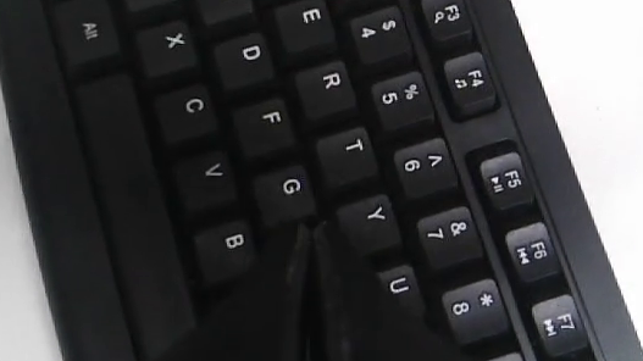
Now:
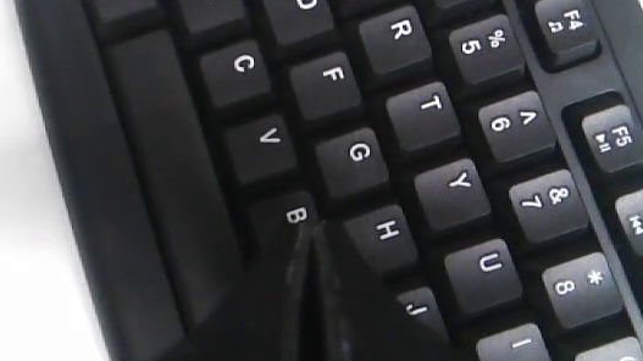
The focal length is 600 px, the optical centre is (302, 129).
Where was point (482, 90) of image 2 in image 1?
[398, 136]
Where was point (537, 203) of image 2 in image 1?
[440, 234]
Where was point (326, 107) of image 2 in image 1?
[264, 146]
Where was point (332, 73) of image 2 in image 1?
[270, 117]
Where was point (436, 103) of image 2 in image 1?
[358, 145]
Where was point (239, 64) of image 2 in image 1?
[190, 106]
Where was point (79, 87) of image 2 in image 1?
[48, 120]
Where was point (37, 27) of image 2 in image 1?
[12, 66]
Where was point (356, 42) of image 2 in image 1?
[293, 90]
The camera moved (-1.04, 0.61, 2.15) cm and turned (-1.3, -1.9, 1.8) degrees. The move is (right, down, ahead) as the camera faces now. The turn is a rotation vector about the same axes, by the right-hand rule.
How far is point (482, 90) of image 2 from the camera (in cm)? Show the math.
Same point in image 1: (398, 136)
Lens distortion: small
Corrected for the turn = (398, 136) rotated by (1.3, 1.9, -1.8) degrees = (418, 119)
Parallax in x = 418 - 482 = -64 px
Pixels from centre = 418 - 302 = 116 px
Depth = (focal length * move right - pixels from centre * move ahead) / parallax = (600 * (-1.04) - 116 * 2.15) / (-64) = (-624 - 249.4) / (-64) = -873.4 / (-64) = 13.6 cm
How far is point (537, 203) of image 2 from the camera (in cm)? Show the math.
Same point in image 1: (440, 234)
Lens distortion: small
Corrected for the turn = (440, 234) rotated by (1.3, 1.9, -1.8) degrees = (464, 216)
Parallax in x = 464 - 537 = -73 px
Pixels from centre = 464 - 302 = 162 px
Depth = (focal length * move right - pixels from centre * move ahead) / parallax = (600 * (-1.04) - 162 * 2.15) / (-73) = (-624 - 348.3) / (-73) = -972.3 / (-73) = 13.3 cm
